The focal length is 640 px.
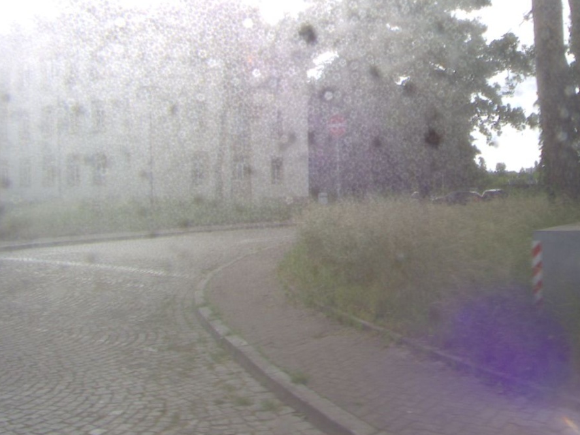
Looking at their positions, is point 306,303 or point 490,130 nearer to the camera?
point 306,303

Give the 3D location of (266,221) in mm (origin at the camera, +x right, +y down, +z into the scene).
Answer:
(-1088, 188, 31244)

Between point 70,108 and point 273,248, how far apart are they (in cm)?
3579

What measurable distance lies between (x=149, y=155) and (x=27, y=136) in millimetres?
13859

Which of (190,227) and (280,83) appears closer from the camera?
(190,227)

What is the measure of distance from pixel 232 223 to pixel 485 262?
81.3 feet

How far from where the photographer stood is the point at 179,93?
4474 centimetres

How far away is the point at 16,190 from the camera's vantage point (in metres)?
53.0

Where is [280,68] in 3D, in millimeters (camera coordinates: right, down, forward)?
(-714, -11686, 52832)

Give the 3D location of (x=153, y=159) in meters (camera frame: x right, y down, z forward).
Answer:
(-8.71, -3.65, 43.18)

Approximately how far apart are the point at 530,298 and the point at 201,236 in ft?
59.7

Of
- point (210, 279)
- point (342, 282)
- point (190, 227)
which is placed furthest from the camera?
point (190, 227)

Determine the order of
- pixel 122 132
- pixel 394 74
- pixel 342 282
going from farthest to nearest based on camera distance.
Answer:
pixel 122 132 > pixel 394 74 > pixel 342 282

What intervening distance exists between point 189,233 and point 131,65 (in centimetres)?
2298

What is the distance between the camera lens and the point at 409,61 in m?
20.4

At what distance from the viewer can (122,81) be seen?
44762mm

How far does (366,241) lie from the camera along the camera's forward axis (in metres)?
8.42

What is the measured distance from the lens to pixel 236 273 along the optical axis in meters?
12.0

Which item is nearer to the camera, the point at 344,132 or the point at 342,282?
the point at 342,282

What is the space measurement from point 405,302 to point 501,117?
15.5 meters

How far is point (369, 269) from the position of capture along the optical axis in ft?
26.3

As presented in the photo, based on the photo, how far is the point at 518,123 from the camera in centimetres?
2162

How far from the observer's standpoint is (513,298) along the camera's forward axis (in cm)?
483
